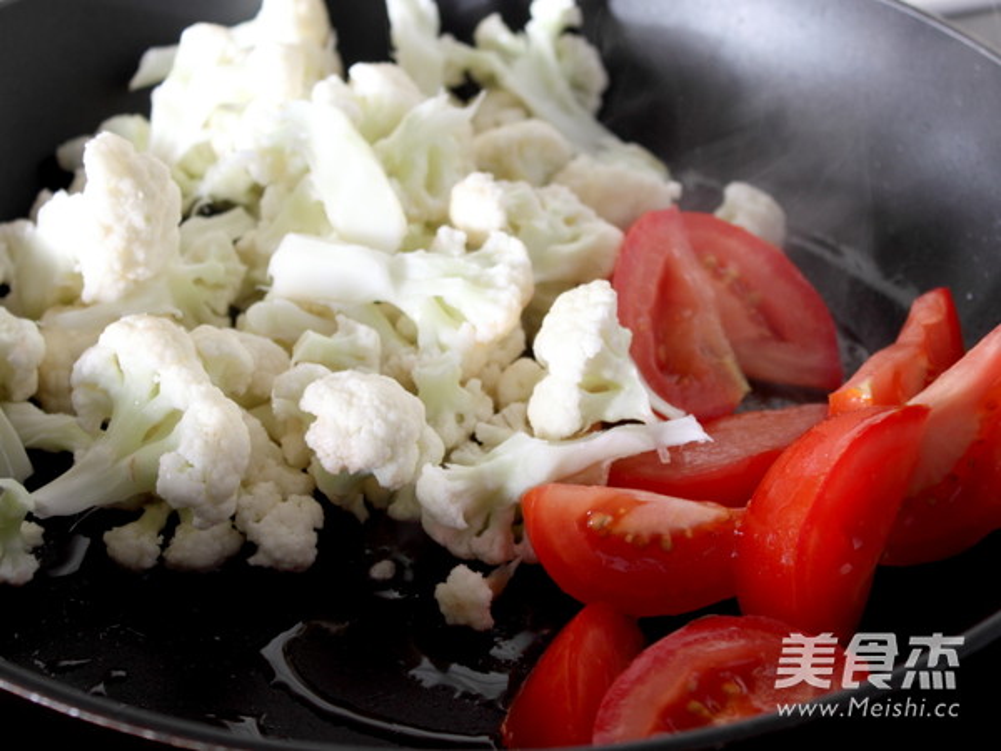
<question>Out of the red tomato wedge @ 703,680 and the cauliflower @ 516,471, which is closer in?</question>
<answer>the red tomato wedge</answer>
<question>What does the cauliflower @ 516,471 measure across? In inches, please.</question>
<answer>1.0 inches</answer>
